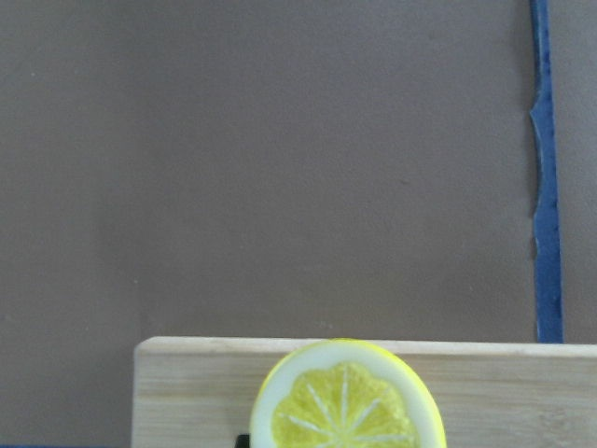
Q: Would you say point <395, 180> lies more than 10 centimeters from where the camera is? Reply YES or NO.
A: YES
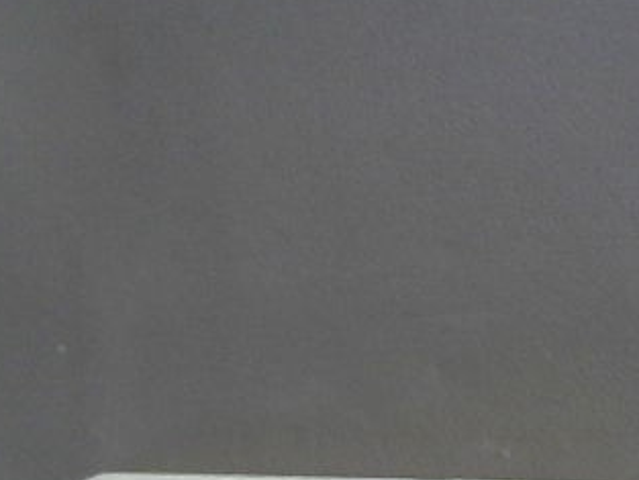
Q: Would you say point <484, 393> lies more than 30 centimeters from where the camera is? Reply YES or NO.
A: NO
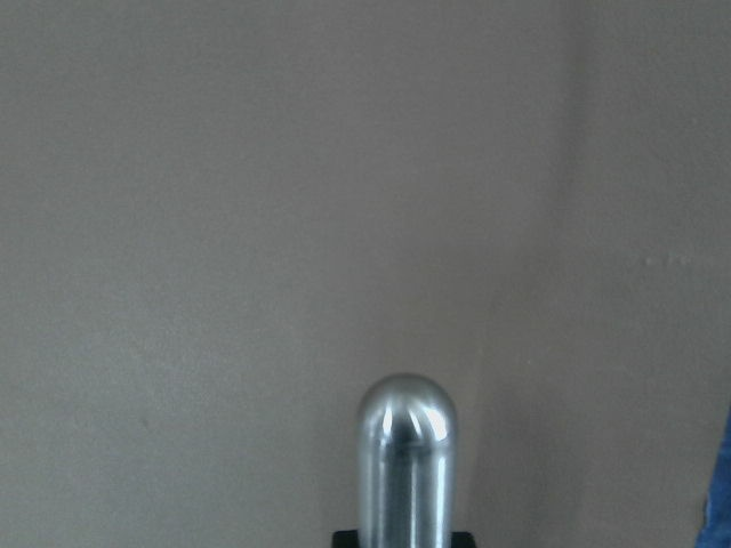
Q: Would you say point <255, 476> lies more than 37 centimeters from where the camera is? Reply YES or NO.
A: NO
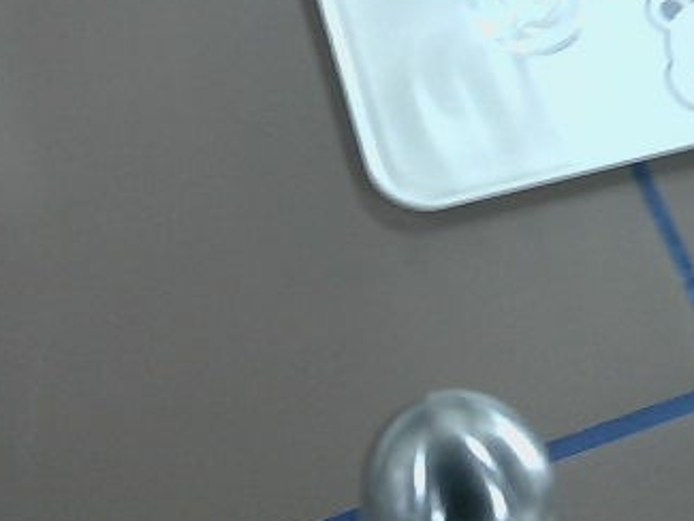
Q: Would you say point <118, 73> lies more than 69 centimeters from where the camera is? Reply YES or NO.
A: NO
